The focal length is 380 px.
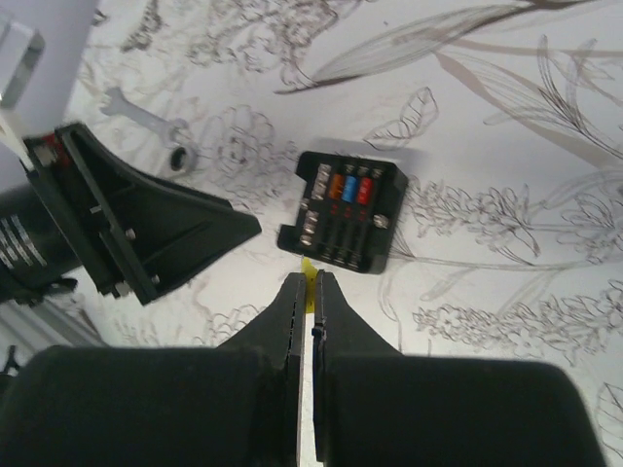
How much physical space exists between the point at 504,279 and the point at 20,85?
317mm

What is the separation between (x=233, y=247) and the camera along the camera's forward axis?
0.818ft

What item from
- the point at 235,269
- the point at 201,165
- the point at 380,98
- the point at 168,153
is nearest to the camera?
the point at 380,98

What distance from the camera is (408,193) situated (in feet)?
1.008

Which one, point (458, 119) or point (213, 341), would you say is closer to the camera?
point (458, 119)

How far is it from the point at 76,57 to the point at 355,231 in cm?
57.4

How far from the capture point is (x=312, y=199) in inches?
12.59

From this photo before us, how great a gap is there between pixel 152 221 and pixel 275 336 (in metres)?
0.160

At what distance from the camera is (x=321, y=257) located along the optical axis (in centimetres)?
30.8

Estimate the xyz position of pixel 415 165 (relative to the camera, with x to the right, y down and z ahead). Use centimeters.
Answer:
(8.1, -5.6, 30.8)

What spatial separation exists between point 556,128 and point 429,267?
0.130 metres

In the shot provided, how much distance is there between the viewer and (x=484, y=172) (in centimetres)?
28.1

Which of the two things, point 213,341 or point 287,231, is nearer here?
point 287,231

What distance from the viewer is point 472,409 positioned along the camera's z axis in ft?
0.102

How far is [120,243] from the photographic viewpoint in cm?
19.9

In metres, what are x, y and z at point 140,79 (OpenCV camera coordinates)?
(-0.230, -0.207, 0.503)

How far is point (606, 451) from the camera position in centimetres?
22.7

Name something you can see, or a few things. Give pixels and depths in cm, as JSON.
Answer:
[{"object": "silver wrench", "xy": [142, 117], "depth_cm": 48.7}]
